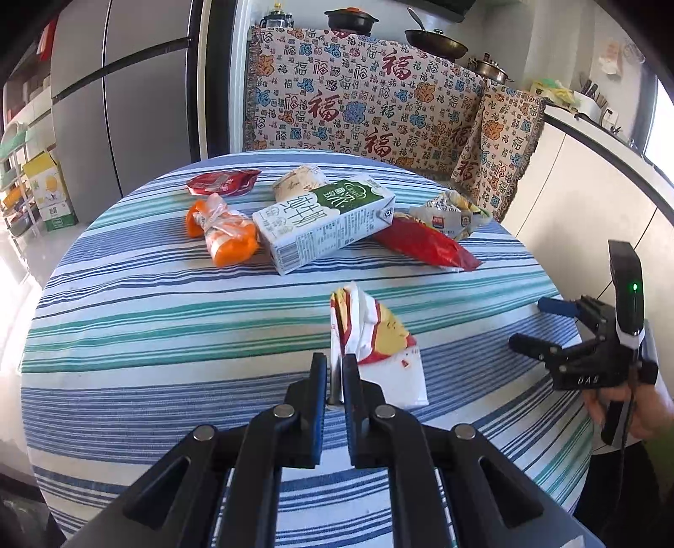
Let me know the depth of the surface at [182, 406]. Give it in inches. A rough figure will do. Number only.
5
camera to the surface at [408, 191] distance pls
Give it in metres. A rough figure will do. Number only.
0.37
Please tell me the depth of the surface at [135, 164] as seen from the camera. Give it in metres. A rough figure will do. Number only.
0.74
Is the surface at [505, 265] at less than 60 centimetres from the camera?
yes
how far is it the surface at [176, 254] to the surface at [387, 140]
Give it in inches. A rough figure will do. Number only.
38
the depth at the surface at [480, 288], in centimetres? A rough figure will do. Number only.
25
